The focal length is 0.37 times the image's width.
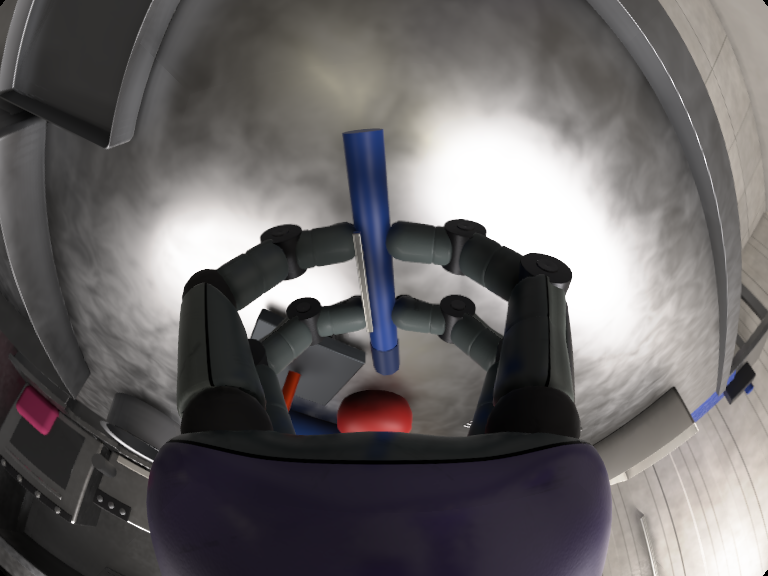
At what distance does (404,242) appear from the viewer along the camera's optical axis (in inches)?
3.97

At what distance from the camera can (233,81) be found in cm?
15.9

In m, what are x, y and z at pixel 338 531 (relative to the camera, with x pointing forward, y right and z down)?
(0.022, -0.005, 0.025)

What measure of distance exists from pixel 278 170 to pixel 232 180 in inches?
1.74

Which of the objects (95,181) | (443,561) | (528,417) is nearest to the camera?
(443,561)

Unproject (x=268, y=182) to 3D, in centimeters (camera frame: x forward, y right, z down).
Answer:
(21.2, -9.5, -8.7)

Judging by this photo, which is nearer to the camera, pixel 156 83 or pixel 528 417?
pixel 528 417

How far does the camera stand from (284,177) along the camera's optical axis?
0.21 m

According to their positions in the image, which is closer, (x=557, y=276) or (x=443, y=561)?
(x=443, y=561)

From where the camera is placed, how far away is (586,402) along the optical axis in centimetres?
44.9

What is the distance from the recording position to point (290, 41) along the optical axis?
146 millimetres

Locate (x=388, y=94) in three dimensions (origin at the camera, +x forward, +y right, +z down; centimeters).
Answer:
(17.5, 0.3, -14.0)

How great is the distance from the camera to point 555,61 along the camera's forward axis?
0.483 ft

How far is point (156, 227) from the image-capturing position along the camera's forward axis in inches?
9.00

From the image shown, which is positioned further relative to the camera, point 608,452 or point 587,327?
point 608,452

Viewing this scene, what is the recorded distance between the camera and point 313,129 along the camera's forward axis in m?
0.19

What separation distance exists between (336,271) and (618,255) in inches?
12.39

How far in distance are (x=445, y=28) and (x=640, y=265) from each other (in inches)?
13.39

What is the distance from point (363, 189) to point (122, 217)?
0.31 m

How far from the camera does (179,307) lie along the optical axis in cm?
29.2

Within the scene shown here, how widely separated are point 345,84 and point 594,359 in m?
0.49

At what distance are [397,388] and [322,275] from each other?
0.20 metres

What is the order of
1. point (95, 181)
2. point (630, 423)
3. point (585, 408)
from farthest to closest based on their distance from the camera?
1. point (630, 423)
2. point (585, 408)
3. point (95, 181)
